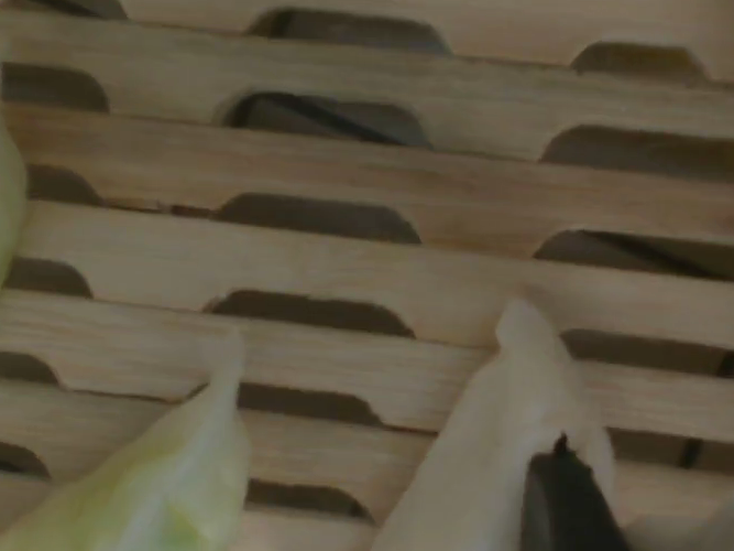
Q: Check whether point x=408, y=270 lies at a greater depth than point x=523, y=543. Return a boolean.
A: true
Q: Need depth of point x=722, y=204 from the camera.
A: 0.151m
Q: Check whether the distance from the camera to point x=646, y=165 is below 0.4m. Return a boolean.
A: true
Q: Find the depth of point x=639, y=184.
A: 0.152m
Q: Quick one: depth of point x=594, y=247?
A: 0.153m
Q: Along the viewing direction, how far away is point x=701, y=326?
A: 0.149m
